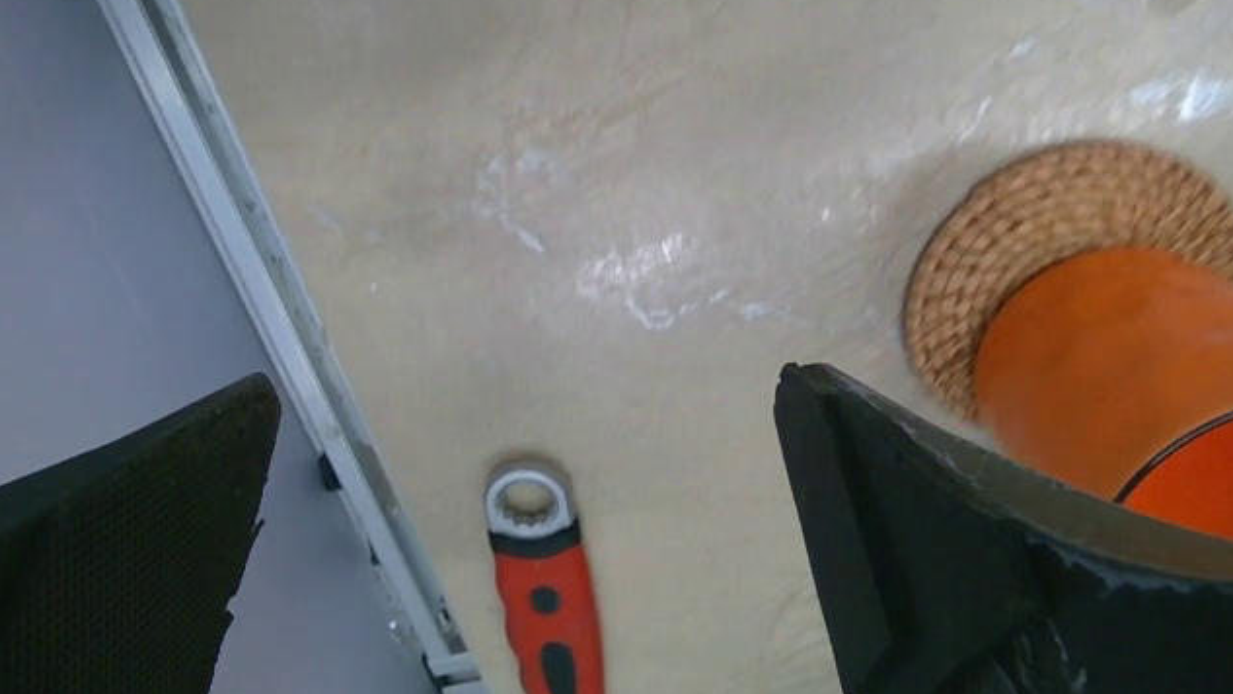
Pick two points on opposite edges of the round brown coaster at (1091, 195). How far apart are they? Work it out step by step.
Real size ≈ 10.4 cm
Opposite edges: (905, 331), (1211, 177)
Size in the image = √((1211 - 905)² + (331 - 177)²) = 343 px
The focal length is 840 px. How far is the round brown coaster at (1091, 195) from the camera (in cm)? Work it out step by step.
Depth = focal length × real size / size in the image = 840 × 10.4 / 343 = 25.5 cm
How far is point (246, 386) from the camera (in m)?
0.136
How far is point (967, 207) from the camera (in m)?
0.264
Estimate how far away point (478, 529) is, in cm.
31.7
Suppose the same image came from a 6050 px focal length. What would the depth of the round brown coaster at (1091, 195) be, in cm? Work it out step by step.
Depth = focal length × real size / size in the image = 6050 × 10.4 / 343 = 183.4 cm
